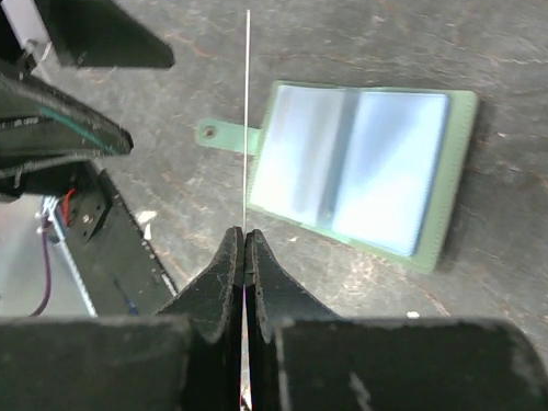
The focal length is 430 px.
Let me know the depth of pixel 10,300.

62.7 cm

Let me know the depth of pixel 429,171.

24.2 cm

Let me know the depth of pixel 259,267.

10.5 cm

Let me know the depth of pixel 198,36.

40.6 cm

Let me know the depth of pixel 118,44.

24.4 cm

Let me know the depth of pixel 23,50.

24.5 cm

